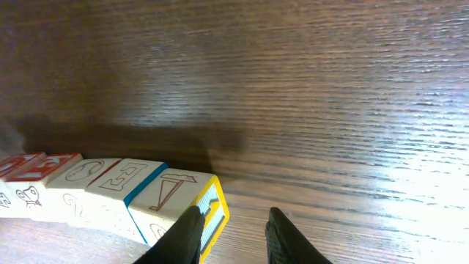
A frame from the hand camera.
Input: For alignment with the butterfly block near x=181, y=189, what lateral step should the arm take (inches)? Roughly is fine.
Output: 1 inch to the left
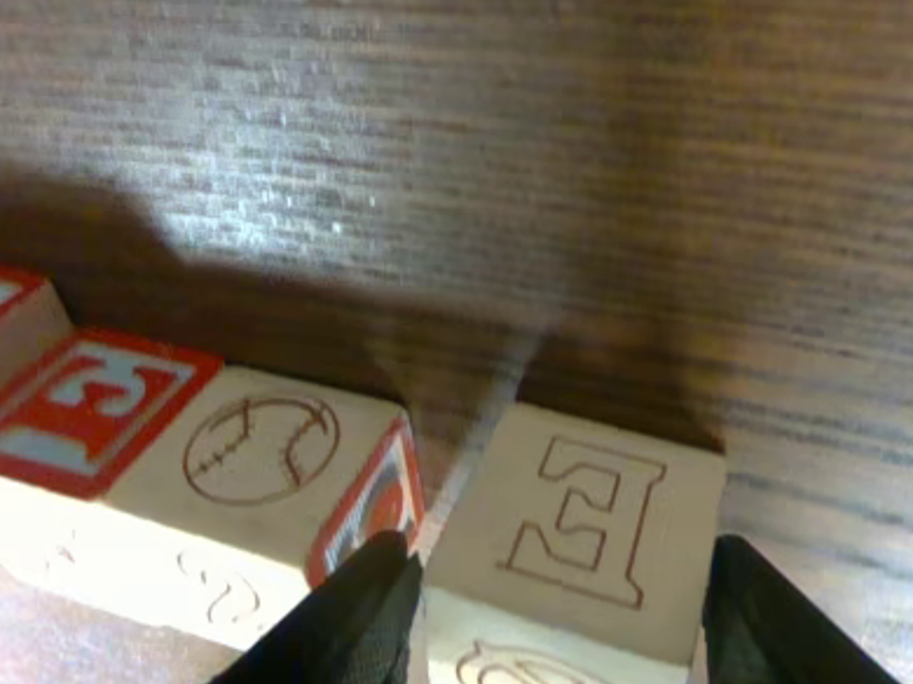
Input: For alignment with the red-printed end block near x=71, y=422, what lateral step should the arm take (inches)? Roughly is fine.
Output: 3 inches to the left
